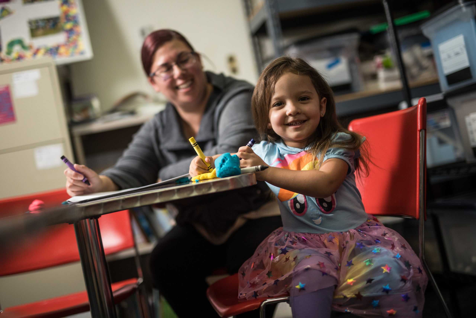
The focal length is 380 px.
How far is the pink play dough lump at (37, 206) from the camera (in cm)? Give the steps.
Edges: (28, 206), (44, 206)
Physical size ≈ 3.8 cm
Size in the image = 44 − 28 = 16 px
Distance = focal length × physical size / size in the image = 380 × 3.8 / 16 = 90.2 cm
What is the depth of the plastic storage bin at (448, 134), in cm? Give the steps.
Edges: (446, 108), (446, 164)
Physical size ≈ 26.4 cm
Size in the image = 164 − 108 = 56 px
Distance = focal length × physical size / size in the image = 380 × 26.4 / 56 = 179.1 cm
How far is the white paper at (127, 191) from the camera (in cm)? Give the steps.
Edges: (63, 203), (189, 177)
Physical size ≈ 28.7 cm
Size in the image = √((189 − 63)² + (203 − 177)²) = 129 px
Distance = focal length × physical size / size in the image = 380 × 28.7 / 129 = 84.5 cm
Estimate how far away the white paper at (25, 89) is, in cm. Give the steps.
Edges: (13, 88), (38, 88)
Physical size ≈ 12.3 cm
Size in the image = 38 − 13 = 25 px
Distance = focal length × physical size / size in the image = 380 × 12.3 / 25 = 187.0 cm
